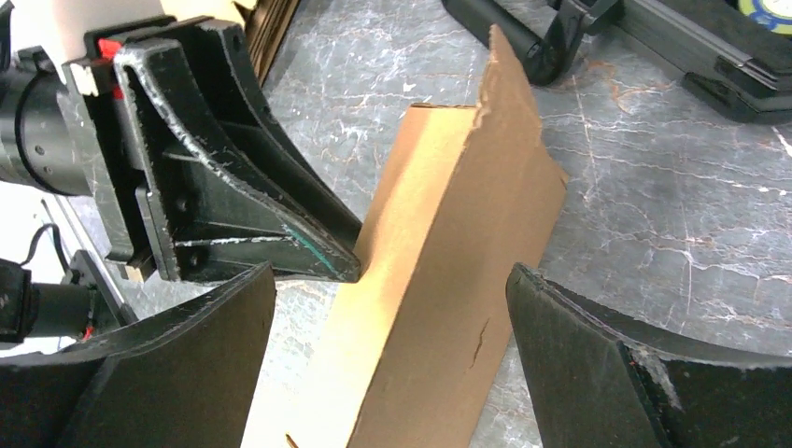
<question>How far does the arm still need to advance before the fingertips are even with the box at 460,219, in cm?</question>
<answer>2.7</answer>
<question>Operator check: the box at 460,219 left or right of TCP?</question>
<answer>right</answer>
